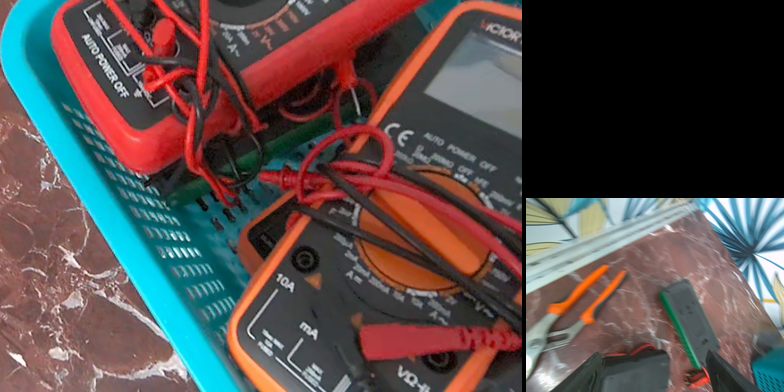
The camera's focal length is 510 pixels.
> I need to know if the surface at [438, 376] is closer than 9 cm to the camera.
No.
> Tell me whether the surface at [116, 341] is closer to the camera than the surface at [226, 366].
No.
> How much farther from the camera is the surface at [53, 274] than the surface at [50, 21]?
6.5 cm.
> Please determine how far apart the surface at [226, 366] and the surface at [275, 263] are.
4.3 cm.
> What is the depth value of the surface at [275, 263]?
22.0 cm.
